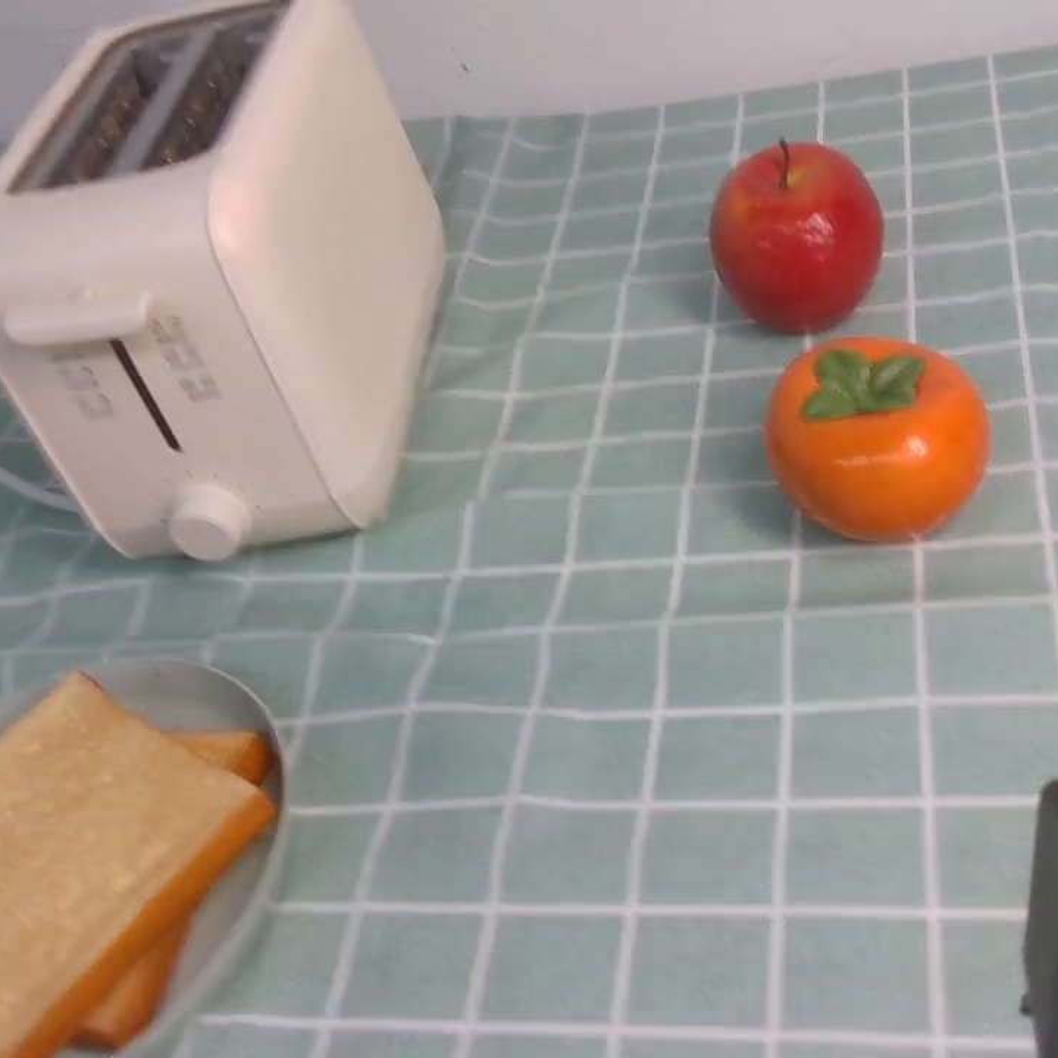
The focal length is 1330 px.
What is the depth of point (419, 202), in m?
0.67
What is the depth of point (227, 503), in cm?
54.7
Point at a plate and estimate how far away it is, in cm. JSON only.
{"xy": [182, 695], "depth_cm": 52.8}
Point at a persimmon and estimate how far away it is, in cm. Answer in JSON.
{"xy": [875, 431], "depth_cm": 48.4}
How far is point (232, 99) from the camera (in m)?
0.55
